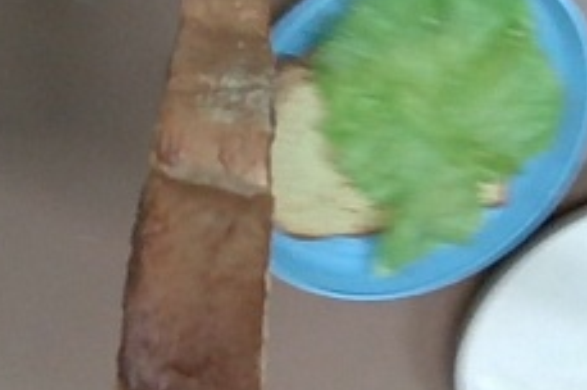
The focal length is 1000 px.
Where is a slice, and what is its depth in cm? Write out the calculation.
Position in the image: (196, 278)
Opposite edges: (132, 253), (268, 259)
Apparent size = sqrt((268 - 132)^2 + (259 - 253)^2) = 136 px
Physical size ≈ 1.7 cm
Depth = focal length * physical size / apparent size = 1000 * 1.7 / 136 = 12.5 cm
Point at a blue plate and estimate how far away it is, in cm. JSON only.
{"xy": [560, 168], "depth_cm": 53.4}
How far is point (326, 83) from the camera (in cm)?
46.6
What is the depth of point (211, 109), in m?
0.140
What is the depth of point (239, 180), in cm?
13.0
